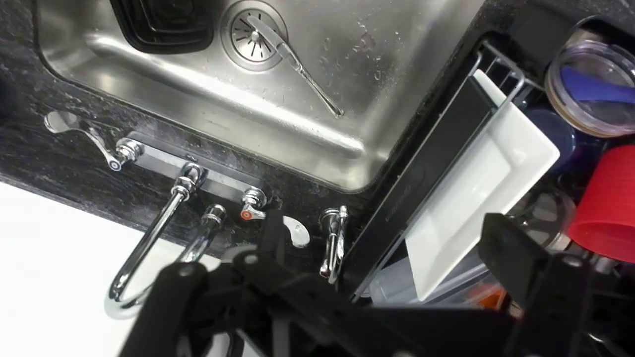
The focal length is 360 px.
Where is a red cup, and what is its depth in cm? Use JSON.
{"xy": [605, 237], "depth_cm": 34.2}
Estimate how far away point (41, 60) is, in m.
0.537
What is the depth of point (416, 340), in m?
0.080
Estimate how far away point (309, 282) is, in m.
0.095
